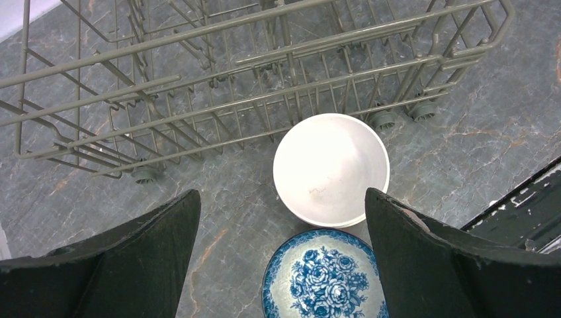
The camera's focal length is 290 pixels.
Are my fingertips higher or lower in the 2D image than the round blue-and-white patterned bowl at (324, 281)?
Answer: higher
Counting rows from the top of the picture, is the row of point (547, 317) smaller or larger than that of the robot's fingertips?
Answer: larger
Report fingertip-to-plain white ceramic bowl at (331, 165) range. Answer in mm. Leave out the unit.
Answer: 176
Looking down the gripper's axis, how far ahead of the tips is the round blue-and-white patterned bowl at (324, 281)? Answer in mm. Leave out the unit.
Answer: 12
